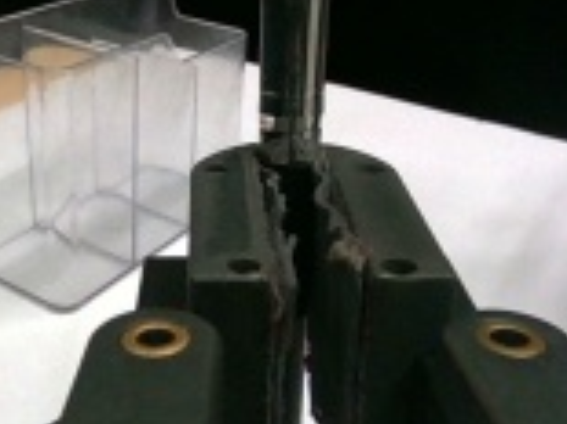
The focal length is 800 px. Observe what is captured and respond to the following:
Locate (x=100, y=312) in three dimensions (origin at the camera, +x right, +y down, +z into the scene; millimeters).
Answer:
(-74, 40, 314)

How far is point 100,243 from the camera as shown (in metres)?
0.31

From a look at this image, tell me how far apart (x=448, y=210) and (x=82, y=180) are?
0.20 meters

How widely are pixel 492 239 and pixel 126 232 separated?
6.97 inches

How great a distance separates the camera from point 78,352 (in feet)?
0.96

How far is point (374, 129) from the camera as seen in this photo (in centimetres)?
49.6

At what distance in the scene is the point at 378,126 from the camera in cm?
50.0

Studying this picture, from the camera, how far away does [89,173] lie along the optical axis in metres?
0.29

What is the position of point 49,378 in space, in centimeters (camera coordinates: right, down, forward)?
(-8.4, 5.9, 27.8)

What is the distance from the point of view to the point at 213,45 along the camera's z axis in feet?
1.21

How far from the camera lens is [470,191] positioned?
43.2cm

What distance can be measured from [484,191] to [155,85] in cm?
20.4

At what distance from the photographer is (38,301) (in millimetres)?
315

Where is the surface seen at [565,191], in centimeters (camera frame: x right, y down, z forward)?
(15.0, -1.1, 44.2)

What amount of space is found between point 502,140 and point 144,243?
0.25 metres

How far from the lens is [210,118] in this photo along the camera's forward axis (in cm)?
35.7
